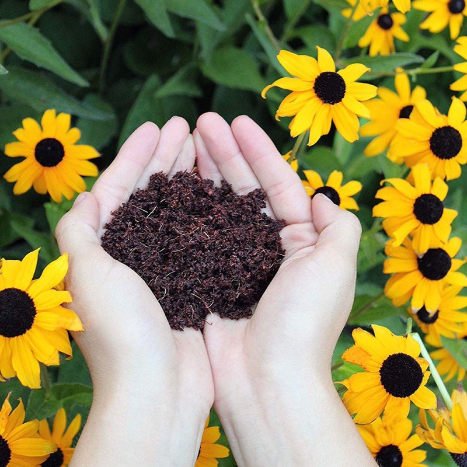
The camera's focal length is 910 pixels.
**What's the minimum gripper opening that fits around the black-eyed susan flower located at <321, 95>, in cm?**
6.8 cm

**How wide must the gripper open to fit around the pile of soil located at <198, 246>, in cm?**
9.7 cm

